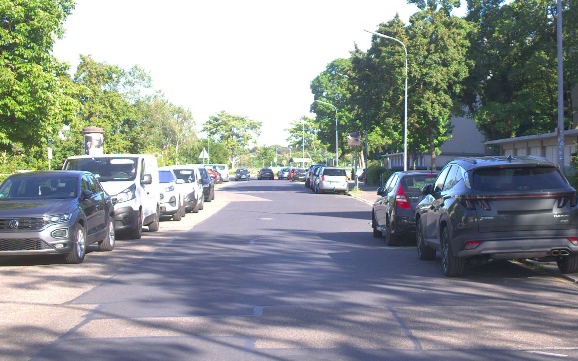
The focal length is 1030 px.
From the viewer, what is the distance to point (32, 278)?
1527 cm

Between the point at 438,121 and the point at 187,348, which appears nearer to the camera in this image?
the point at 187,348

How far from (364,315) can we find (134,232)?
12161mm

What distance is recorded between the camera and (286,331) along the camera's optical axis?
9842 millimetres

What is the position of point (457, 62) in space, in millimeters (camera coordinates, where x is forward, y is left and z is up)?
(57300, -9472, 6335)

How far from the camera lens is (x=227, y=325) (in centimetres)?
1029

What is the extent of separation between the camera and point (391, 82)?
5982 cm

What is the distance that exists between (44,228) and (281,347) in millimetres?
8222

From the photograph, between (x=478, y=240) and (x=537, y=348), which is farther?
(x=478, y=240)

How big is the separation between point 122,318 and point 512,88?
185 feet

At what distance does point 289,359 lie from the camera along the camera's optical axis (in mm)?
8401

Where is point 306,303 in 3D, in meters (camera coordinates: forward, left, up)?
(12.05, -0.23, -1.46)

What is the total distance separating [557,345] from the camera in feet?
30.0

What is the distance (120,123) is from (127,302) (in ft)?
224

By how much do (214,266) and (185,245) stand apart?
183 inches

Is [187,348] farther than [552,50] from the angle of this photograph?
No

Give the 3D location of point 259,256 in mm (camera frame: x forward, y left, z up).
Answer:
(18400, 496, -1416)

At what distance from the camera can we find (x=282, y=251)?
19.5m

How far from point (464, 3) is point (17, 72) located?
129 ft

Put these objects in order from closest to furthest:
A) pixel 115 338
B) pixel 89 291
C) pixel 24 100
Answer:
pixel 115 338
pixel 89 291
pixel 24 100

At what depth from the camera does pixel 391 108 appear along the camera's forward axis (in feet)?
194

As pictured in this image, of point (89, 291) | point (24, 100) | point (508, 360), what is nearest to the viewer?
point (508, 360)

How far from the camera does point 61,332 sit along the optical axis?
397 inches
